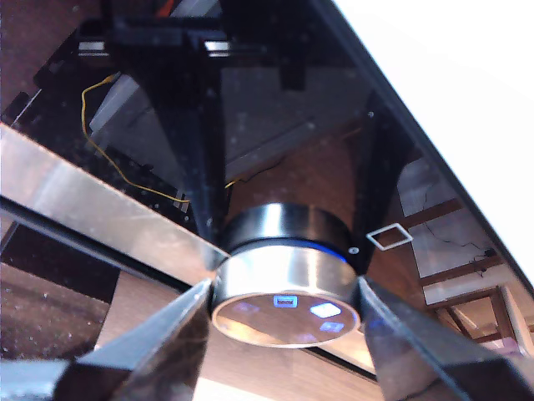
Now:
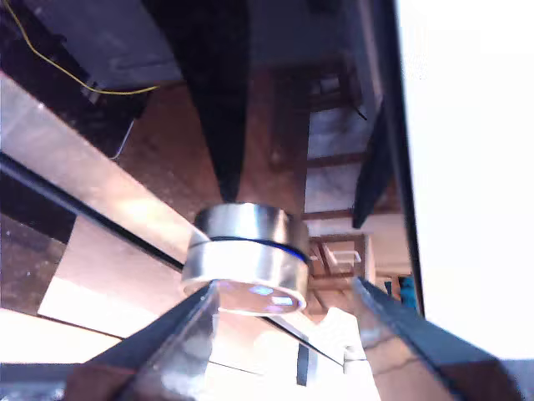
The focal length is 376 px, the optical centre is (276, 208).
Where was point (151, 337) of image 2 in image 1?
on the gripper
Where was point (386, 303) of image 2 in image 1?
on the gripper
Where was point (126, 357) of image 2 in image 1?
on the gripper
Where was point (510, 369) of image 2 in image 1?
on the gripper
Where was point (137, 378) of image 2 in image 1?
on the gripper
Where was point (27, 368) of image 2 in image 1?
on the gripper
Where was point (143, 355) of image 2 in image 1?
on the gripper
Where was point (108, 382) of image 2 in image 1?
on the gripper
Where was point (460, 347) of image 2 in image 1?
on the gripper
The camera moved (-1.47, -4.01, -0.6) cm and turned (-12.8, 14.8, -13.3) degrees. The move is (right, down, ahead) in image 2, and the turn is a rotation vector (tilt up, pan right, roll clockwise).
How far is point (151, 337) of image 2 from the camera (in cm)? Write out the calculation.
Same point in image 1: it moves with the camera, so can't triangulate
Depth by eye ≈ 9.1 cm
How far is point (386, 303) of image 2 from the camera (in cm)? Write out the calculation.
Same point in image 1: it moves with the camera, so can't triangulate
Depth by eye ≈ 10.6 cm
